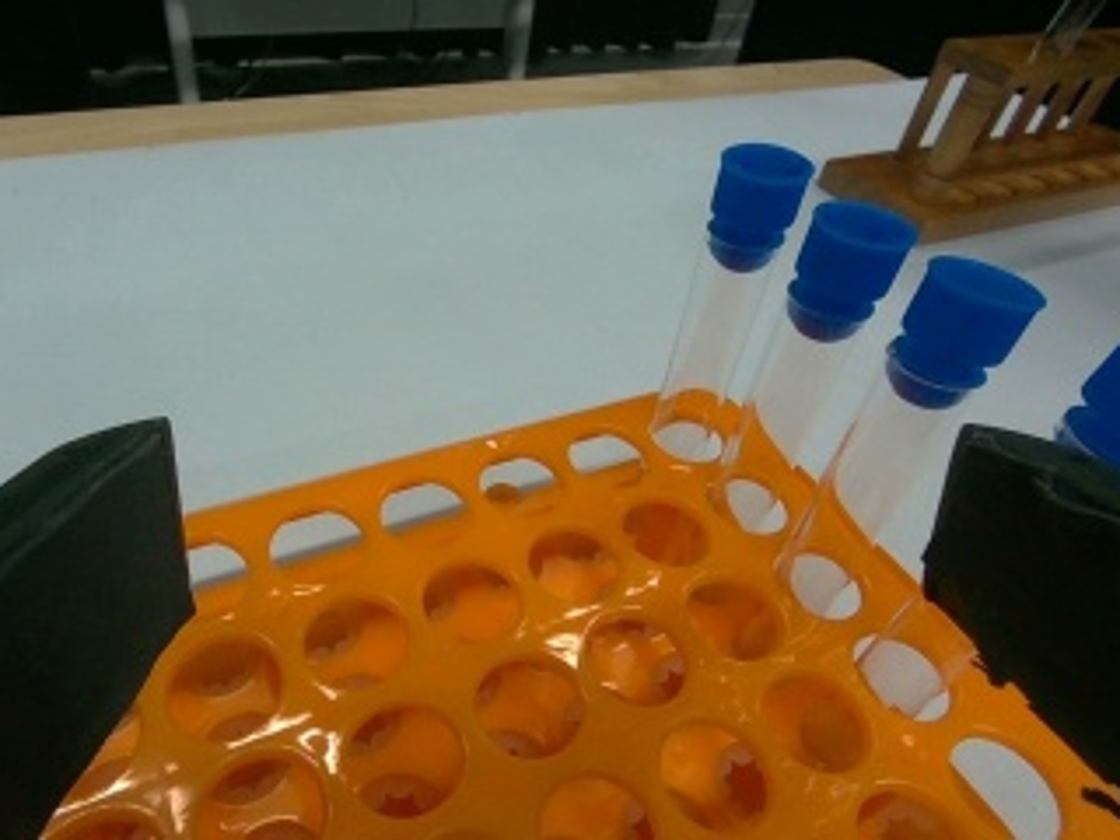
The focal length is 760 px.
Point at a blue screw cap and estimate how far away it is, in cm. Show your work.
Location: (764, 180)
Opposite edges: (733, 266), (774, 143)
Span in the image = √((774 - 733)² + (266 - 143)²) = 130 px
Physical span ≈ 2.3 cm
Distance from the camera = focal length × physical span / span in the image = 760 × 2.3 / 130 = 13.4 cm
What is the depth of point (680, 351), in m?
0.165
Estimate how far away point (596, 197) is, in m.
0.375
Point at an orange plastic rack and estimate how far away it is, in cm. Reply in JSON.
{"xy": [530, 663], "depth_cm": 13.6}
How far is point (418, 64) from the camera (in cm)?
216.3
